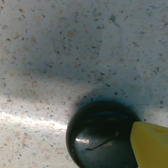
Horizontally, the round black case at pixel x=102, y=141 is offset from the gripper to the right.
